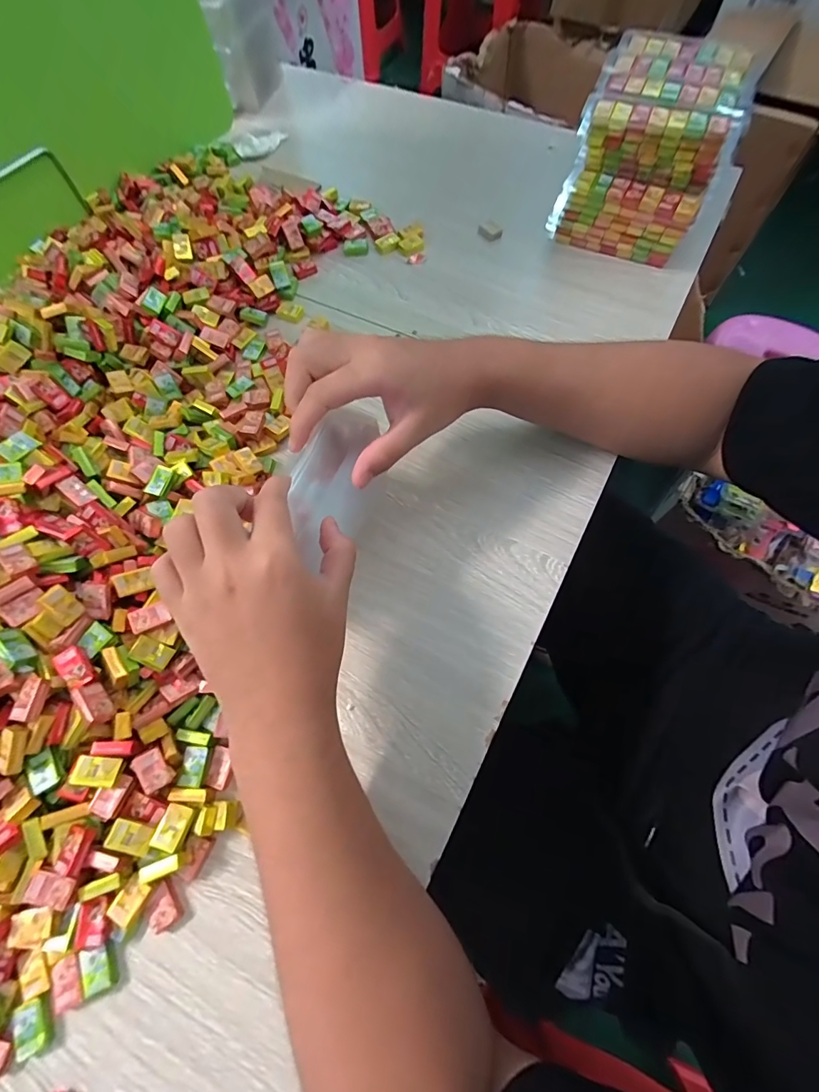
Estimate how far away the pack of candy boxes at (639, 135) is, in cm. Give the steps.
Endpoints: (693, 38), (621, 259)
True span ≈ 25.4 cm
Apparent span = √((693 − 621)² + (259 − 38)²) = 232 px
Focal length ≈ 460 px
Distance from the camera = focal length × true span ÷ apparent span = 460 × 25.4 ÷ 232 = 50.4 cm
